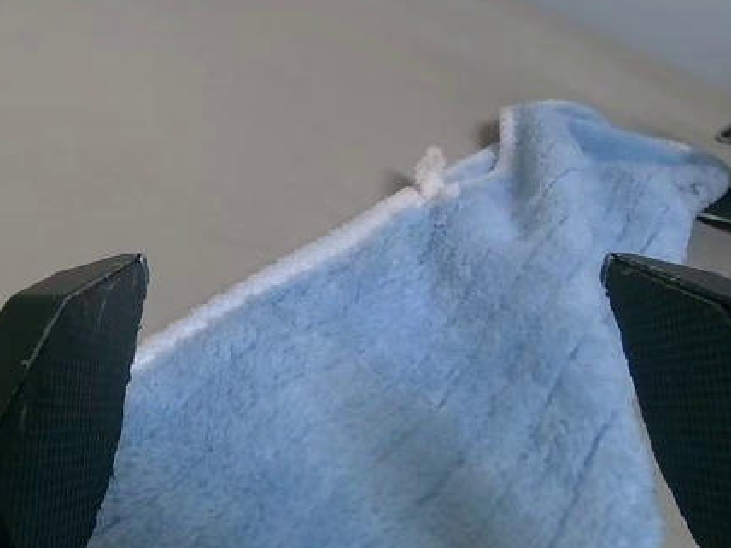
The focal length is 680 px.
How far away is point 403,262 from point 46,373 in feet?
0.488

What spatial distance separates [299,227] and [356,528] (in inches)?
4.50

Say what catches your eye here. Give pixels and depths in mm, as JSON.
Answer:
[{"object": "cloth", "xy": [446, 374], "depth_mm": 174}]

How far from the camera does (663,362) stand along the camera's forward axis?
9.1cm

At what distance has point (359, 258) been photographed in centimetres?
20.1

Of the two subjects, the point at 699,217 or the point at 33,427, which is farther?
the point at 699,217

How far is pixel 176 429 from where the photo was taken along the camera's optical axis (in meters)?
0.130

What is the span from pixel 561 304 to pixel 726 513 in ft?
0.425

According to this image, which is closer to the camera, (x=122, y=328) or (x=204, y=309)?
(x=122, y=328)

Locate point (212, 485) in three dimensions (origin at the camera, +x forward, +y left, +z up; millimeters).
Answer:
(124, 28, -39)

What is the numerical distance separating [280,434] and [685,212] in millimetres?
236

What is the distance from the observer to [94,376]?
0.080 m

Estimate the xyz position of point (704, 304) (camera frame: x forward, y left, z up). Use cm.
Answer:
(8.2, -3.9, -0.3)

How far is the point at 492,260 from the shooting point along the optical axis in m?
0.217

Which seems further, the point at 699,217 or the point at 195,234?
the point at 699,217

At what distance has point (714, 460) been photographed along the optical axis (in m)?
0.079

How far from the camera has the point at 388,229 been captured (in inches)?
8.58

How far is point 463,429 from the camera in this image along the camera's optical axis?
0.159 meters
